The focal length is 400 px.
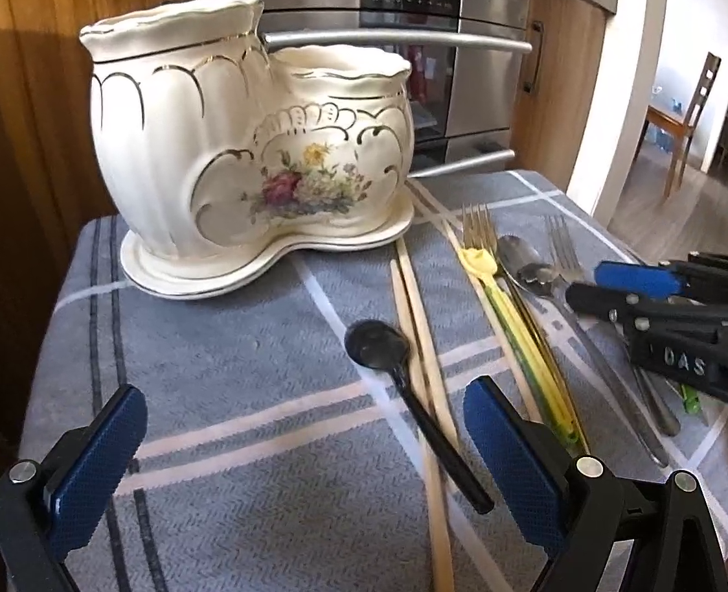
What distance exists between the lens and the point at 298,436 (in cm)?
16.2

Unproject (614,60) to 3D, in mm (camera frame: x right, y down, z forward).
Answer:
(704, -601, 777)

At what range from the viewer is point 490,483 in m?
0.152

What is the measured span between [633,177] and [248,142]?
2355 mm

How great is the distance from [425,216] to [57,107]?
0.359m

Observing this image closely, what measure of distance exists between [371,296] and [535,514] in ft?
0.545

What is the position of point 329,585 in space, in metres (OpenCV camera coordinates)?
(-0.008, 0.105, 0.116)

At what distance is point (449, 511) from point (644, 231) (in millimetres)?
1727

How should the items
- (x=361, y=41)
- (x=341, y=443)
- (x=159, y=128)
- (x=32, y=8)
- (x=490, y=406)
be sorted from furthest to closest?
(x=361, y=41) → (x=32, y=8) → (x=341, y=443) → (x=159, y=128) → (x=490, y=406)

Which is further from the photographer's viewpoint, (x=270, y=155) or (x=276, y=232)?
(x=276, y=232)

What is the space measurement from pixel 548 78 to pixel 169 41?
846mm

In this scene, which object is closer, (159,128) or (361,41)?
(159,128)

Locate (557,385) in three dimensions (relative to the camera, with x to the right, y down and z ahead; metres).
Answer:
(0.101, 0.046, 0.185)

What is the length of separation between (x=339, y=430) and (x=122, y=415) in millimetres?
99

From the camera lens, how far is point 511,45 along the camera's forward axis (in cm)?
52.8

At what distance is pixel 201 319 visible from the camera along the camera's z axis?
201 mm

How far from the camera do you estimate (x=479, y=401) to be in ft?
0.358

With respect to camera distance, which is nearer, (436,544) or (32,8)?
(436,544)

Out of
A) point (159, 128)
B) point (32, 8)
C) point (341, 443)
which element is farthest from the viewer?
point (32, 8)

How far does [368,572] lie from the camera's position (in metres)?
0.122

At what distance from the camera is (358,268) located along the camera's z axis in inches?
9.60

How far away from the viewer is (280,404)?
0.172 m

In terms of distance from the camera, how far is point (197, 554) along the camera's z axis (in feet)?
0.383
